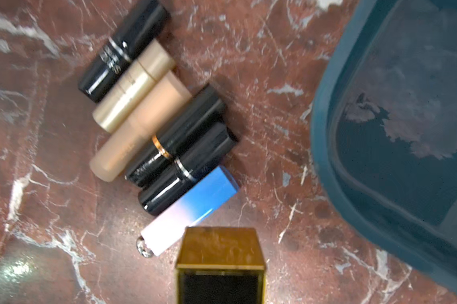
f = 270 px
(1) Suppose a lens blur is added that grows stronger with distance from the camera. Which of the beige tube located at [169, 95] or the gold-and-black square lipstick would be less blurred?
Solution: the gold-and-black square lipstick
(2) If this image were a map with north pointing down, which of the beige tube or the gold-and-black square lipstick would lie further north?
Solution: the gold-and-black square lipstick
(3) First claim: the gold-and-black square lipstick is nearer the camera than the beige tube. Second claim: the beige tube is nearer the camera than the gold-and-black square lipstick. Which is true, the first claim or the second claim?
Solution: the first claim
